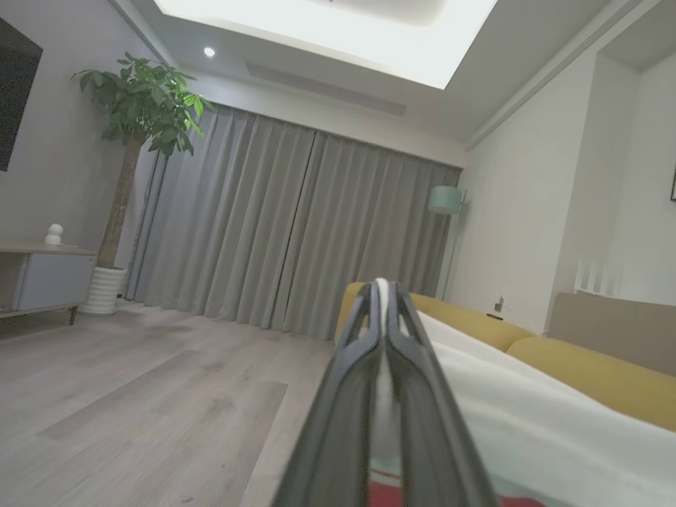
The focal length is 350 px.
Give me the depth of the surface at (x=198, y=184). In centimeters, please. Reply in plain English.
From the viewpoint of this photo, the surface at (x=198, y=184) is 351.5 centimeters away.
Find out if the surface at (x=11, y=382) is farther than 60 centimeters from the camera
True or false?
True.
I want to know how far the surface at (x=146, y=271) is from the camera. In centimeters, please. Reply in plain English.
Seen from the camera, the surface at (x=146, y=271) lies at a depth of 346.1 centimeters.
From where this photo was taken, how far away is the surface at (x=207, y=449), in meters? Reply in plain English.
Seen from the camera, the surface at (x=207, y=449) lies at a depth of 1.281 meters.
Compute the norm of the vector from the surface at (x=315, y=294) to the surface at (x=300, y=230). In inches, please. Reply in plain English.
Going straight from the surface at (x=315, y=294) to the surface at (x=300, y=230) covers 25.9 inches.
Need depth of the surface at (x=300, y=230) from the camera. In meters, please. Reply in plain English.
The surface at (x=300, y=230) appears at a camera distance of 3.532 meters.
